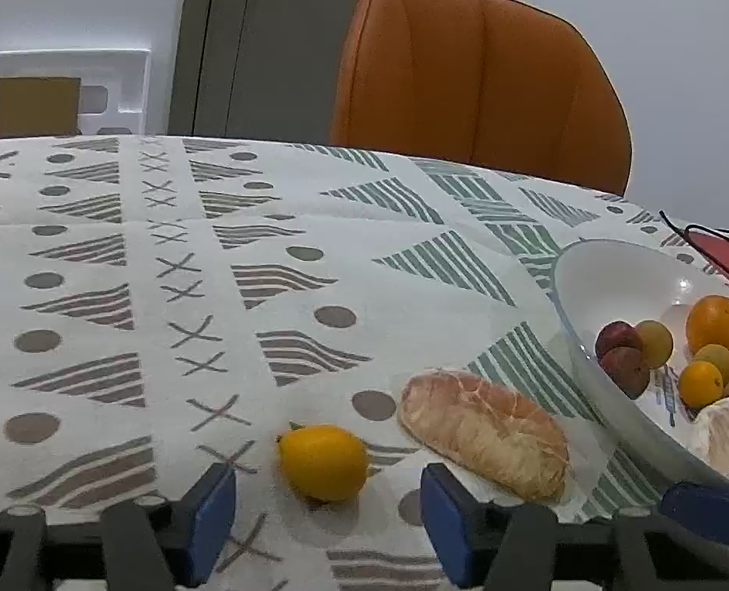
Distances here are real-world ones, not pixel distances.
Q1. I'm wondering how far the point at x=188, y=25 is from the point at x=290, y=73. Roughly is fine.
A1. 33 centimetres

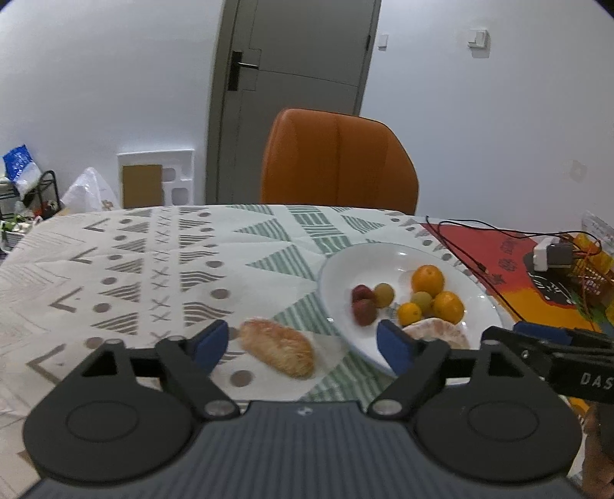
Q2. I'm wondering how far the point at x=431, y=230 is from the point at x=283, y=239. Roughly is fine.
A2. 31 centimetres

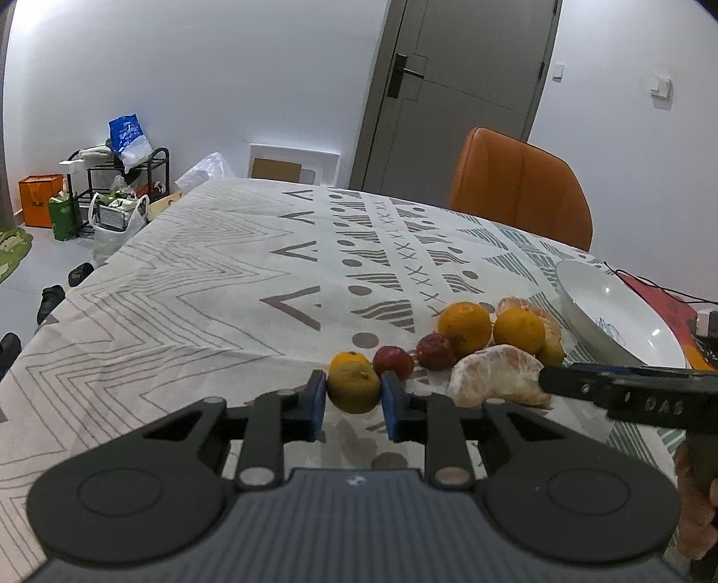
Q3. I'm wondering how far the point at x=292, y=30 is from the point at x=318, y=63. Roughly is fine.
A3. 22 centimetres

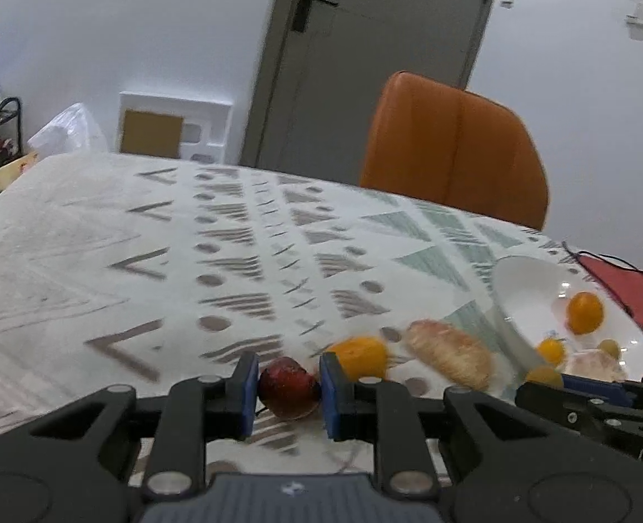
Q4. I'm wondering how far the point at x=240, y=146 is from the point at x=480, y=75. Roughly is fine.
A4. 108 centimetres

